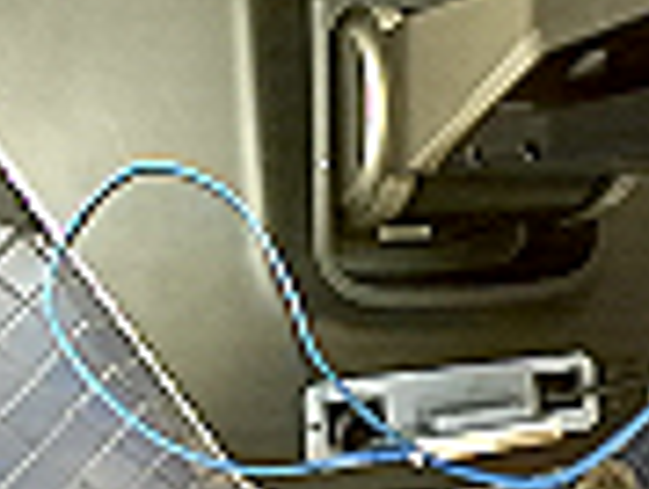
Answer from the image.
(1) What's the distance from my viewpoint to pixel (360, 113)? (in cm) Number only.
Solution: 35.0
(2) Give the depth of pixel (156, 186) relative to the camera. (in cm) Number only.
Solution: 38.1
(3) Pixel (302, 164) or pixel (506, 397), which one's closer?
Solution: pixel (302, 164)
(4) I need to know if pixel (616, 405) is closer than 100 centimetres to the camera.
Solution: yes
(5) What's the 3D distance pixel (616, 405) to pixel (266, 244)? (in cm) Number only.
Solution: 29.8
(6) What distance separates pixel (608, 215) from the camera? (in cm) Number only.
Solution: 46.4
(7) What depth would a depth sensor at the camera report for pixel (266, 244)? (in cm) Number only.
Solution: 39.4
